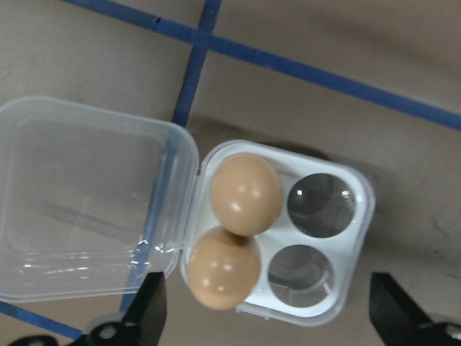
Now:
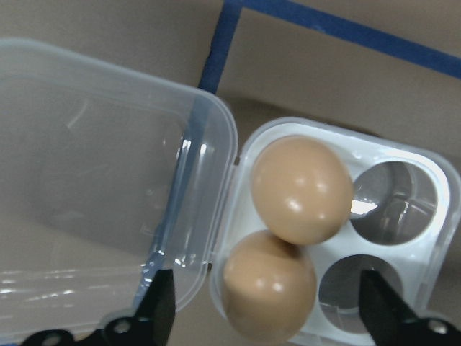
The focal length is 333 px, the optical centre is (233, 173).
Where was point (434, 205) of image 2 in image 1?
[355, 206]
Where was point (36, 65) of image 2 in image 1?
[47, 94]
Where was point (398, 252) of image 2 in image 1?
[329, 243]
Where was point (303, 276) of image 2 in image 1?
[246, 259]
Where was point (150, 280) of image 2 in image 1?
[139, 264]
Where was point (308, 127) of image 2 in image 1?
[254, 147]
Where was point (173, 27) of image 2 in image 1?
[154, 65]
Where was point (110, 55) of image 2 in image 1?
[105, 87]
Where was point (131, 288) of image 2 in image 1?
[123, 271]
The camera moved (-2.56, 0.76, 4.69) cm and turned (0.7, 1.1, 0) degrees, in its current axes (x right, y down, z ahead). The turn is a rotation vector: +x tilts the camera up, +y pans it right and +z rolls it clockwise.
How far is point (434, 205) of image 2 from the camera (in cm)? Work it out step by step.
Same point in image 1: (355, 206)
Lens distortion: small
Corrected for the turn = (355, 206) rotated by (-0.7, -1.1, 0) degrees = (348, 210)
Parallax in x = 348 - 434 = -86 px
Pixels from centre = 348 - 233 = 115 px
Depth = (focal length * move right - pixels from centre * move ahead) / parallax = (333 * (-2.56) - 115 * 4.69) / (-86) = (-852.48 - 539.35) / (-86) = -1391.83 / (-86) = 16.2 cm
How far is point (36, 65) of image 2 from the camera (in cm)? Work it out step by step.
Same point in image 1: (47, 94)
Lens distortion: small
Corrected for the turn = (47, 94) rotated by (-0.7, -1.1, 0) degrees = (39, 97)
Parallax in y = 97 - 65 = 32 px
Pixels from centre = 97 - 173 = -76 px
Depth = (focal length * move down - pixels from centre * move ahead) / parallax = (333 * 0.76 - (-76) * 4.69) / 32 = (253.08 - (-356.44)) / 32 = 609.52 / 32 = 19.0 cm
